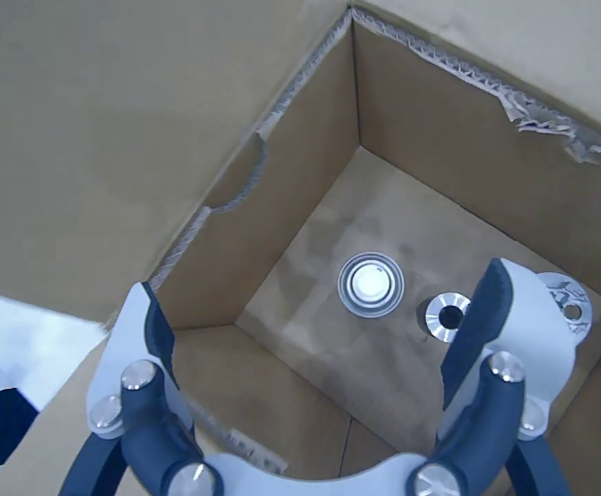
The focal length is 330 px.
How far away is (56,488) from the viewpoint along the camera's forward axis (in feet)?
0.546

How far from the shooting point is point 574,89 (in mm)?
148

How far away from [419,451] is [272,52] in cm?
32.2

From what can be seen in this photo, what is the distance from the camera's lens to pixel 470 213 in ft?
0.978

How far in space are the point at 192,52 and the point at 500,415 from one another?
0.584 feet

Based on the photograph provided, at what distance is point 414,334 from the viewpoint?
0.293 meters

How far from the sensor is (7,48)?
0.117m

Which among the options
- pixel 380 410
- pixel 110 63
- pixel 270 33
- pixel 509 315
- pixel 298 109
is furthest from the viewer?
pixel 380 410

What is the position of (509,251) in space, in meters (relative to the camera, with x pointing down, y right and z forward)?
(0.007, 0.187, 0.285)

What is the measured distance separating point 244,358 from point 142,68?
211 mm

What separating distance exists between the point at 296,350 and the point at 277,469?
147mm

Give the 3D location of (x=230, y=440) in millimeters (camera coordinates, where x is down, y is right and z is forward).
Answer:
(98, -36, 169)

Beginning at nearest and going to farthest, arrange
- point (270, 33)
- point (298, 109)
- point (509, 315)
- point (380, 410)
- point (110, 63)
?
point (509, 315), point (110, 63), point (270, 33), point (298, 109), point (380, 410)

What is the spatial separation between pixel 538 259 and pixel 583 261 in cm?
4.0

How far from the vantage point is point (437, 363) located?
28.5 cm

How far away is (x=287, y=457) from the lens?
185 millimetres

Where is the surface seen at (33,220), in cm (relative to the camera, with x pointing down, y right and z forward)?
(-1.1, -11.3, 14.5)

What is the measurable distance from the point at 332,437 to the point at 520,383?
0.677ft

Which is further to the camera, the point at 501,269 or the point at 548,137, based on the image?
the point at 548,137

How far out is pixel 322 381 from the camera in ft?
1.001

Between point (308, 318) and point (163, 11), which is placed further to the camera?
point (308, 318)

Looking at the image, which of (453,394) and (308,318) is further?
(308,318)

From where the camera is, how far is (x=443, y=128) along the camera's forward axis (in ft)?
0.719
